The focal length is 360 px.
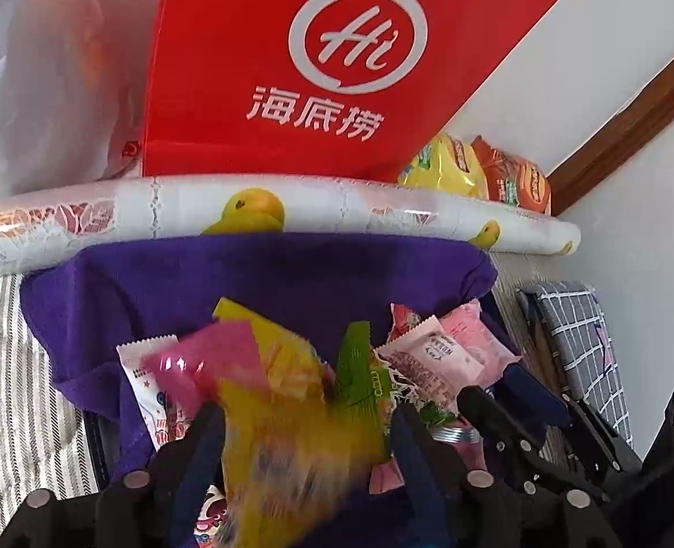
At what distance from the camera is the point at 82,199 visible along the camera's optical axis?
0.15 m

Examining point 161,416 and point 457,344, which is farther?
point 457,344

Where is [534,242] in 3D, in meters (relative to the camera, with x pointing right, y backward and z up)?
(0.257, -0.410, 0.047)

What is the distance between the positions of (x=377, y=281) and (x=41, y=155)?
257 mm

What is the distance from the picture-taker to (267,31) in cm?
15.9

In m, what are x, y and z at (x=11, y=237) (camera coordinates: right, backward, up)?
(-0.175, -0.132, 0.028)

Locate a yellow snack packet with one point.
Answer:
(291, 438)

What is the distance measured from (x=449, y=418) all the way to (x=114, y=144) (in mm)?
294

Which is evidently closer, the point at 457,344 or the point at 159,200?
the point at 159,200

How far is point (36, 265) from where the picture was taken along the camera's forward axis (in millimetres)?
153

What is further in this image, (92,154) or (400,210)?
(400,210)

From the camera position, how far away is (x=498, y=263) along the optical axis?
418 millimetres

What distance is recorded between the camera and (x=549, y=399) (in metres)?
0.19

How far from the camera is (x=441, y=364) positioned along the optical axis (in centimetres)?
21.7

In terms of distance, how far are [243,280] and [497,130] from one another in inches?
17.40

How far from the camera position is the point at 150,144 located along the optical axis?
204mm

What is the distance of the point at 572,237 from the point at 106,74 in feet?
1.99

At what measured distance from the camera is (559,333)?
0.34 m
